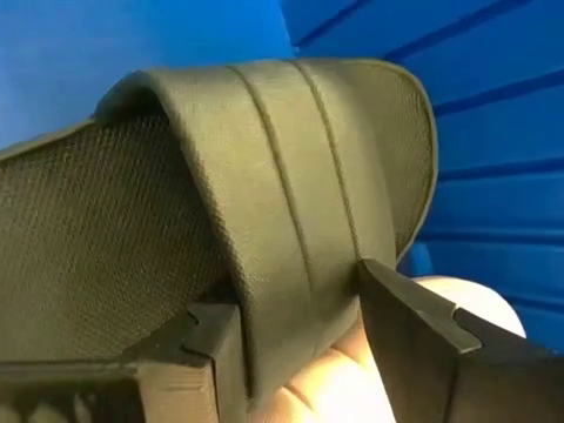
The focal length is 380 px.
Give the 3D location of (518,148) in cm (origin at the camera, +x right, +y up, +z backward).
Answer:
(10.0, 2.6, -16.0)

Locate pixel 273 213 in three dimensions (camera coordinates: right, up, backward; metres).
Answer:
(-0.002, 0.000, -0.097)

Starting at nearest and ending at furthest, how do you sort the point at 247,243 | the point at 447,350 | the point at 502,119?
the point at 447,350
the point at 247,243
the point at 502,119

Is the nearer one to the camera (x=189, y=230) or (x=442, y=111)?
(x=189, y=230)

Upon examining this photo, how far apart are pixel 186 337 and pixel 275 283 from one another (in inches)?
1.40

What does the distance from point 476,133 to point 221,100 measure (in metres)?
0.129

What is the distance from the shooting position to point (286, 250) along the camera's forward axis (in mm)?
99

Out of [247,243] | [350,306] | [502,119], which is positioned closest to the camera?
[247,243]

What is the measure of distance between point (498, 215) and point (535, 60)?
0.225 ft

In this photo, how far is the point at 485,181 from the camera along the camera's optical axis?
177 millimetres

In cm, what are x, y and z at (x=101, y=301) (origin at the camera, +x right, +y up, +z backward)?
(-5.9, -2.9, -12.5)

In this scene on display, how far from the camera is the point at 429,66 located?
0.578ft

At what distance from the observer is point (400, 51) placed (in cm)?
18.3

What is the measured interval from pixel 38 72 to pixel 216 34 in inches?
3.56

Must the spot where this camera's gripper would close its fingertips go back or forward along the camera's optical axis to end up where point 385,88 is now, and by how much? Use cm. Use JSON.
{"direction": "forward", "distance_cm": 4.0}

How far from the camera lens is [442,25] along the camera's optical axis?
6.49 inches

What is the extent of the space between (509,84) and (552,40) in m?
0.020

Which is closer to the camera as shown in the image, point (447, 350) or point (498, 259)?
point (447, 350)

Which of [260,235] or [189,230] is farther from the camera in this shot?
[189,230]

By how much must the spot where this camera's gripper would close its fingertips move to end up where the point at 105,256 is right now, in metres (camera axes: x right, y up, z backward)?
(-0.069, 0.003, -0.017)

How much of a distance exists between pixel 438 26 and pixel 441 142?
0.171 ft

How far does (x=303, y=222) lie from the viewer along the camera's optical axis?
0.332 feet

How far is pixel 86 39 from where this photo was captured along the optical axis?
0.179m

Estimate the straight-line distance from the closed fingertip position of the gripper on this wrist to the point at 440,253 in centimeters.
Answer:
13.1

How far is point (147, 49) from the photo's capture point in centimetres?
19.2

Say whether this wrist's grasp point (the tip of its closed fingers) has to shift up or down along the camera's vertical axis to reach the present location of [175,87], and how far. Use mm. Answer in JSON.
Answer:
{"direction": "up", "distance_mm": 46}

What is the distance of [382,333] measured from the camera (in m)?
0.089
